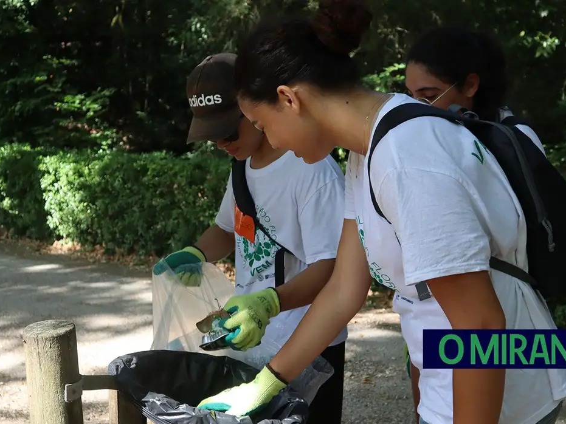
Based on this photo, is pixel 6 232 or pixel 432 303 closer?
pixel 432 303

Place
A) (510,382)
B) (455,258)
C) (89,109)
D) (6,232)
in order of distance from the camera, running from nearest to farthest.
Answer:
(455,258)
(510,382)
(6,232)
(89,109)

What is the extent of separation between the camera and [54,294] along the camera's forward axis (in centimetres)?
603

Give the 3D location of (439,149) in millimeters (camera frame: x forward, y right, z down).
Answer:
(1108, 254, -102)

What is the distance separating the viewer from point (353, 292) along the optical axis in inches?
60.8

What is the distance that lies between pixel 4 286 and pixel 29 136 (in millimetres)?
4678

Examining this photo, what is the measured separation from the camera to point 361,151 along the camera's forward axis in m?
1.31

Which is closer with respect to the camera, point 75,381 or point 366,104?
point 366,104

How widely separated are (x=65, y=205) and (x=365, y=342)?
14.0 ft

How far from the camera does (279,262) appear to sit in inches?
75.7

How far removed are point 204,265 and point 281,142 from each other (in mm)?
931

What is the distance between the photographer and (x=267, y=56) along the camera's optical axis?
52.4 inches

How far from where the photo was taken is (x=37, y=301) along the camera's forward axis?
19.1ft

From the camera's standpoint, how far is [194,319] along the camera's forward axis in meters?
2.00

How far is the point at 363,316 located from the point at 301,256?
3.54 metres

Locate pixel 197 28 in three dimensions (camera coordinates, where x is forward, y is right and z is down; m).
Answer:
(9.54, -1.21, -2.60)

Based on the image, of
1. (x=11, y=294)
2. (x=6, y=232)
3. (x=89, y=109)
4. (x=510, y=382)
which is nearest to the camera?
(x=510, y=382)

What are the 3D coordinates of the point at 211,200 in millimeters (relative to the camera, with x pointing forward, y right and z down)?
(6296, -662, -105)

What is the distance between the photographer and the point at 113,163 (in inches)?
282

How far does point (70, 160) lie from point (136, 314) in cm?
290

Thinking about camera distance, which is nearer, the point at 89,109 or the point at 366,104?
the point at 366,104

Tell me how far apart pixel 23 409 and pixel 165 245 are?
314 centimetres

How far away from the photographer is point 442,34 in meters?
2.04
